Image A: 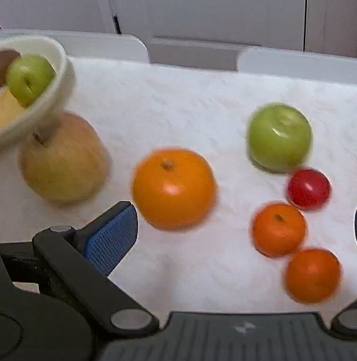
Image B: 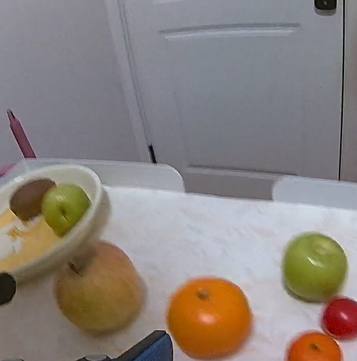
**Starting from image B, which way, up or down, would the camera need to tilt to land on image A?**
down

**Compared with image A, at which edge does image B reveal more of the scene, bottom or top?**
top

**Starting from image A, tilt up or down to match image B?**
up

